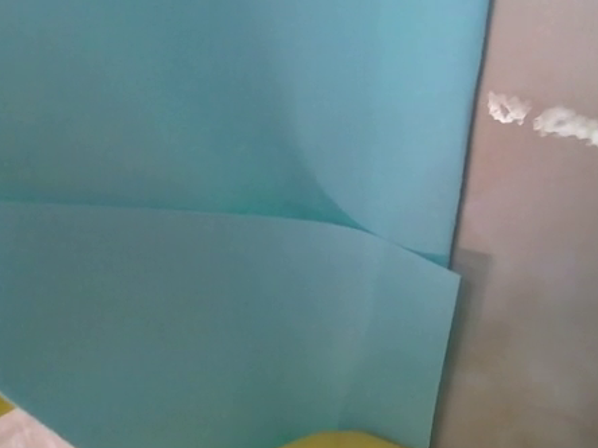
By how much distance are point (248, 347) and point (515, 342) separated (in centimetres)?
4.2

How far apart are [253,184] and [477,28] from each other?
4.1cm

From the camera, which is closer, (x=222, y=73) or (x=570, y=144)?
(x=570, y=144)

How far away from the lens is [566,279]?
0.062 metres

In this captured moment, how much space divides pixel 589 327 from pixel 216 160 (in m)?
0.061

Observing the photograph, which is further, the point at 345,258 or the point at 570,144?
the point at 345,258

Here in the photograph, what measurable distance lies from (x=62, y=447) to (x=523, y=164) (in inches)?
7.44

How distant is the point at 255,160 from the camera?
0.289 feet

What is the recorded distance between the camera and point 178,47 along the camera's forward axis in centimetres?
9.0

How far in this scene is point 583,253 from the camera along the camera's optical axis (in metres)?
0.061

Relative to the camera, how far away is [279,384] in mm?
88

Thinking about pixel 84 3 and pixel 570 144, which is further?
pixel 84 3

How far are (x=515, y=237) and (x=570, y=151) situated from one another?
0.041ft

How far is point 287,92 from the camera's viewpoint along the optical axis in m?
0.084

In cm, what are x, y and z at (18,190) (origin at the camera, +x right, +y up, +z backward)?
(-4.6, 0.5, -9.1)

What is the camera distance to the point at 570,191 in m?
0.061

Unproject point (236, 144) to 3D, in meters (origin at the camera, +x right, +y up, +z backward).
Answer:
(-0.010, 0.013, -0.089)

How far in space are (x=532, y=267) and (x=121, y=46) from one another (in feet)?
0.240

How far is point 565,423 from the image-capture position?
0.064 meters

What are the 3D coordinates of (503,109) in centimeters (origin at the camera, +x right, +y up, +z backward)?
(2.6, 1.4, -6.6)

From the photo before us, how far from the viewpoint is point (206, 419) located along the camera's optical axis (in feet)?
0.289
